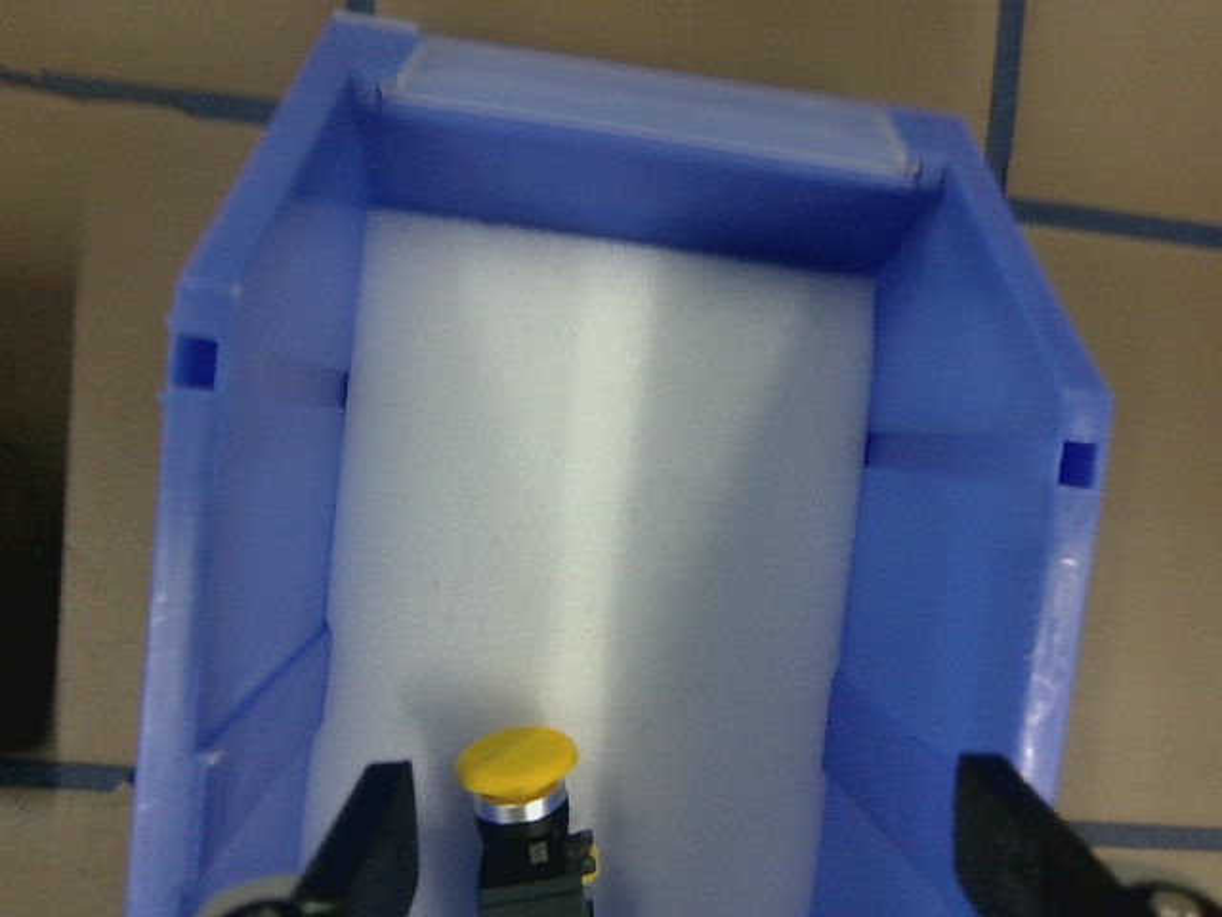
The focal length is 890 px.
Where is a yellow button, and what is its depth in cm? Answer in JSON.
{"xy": [516, 765], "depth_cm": 27.5}
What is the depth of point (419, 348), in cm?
29.0
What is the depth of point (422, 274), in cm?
29.0
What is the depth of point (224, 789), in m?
0.199
